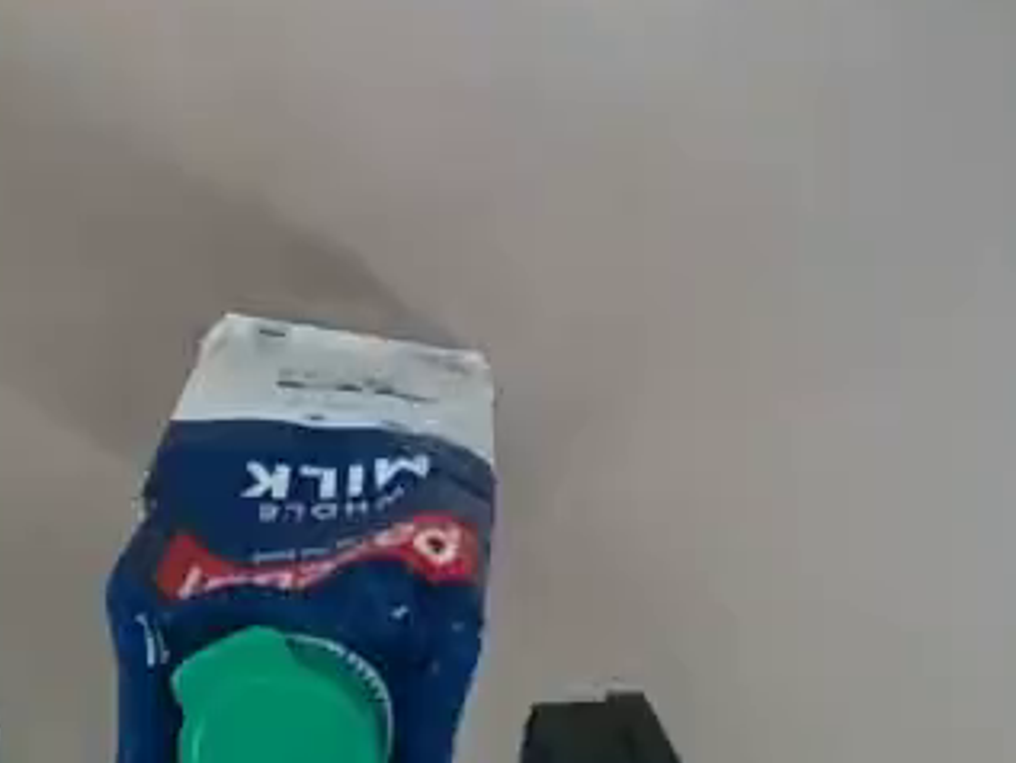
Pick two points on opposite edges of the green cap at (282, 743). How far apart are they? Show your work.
Actual size: about 3.1 cm
Edges: (181, 743), (389, 743)
Size in pixels = 389 - 181 = 208 px
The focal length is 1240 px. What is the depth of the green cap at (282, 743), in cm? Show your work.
Distance from the camera = focal length * actual size / size in pixels = 1240 * 3.1 / 208 = 18.5 cm
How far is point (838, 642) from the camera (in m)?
0.39
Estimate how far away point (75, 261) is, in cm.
36.5
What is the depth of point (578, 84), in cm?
34.2
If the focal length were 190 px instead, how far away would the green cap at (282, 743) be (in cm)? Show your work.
Distance from the camera = focal length * actual size / size in pixels = 190 * 3.1 / 208 = 2.8 cm
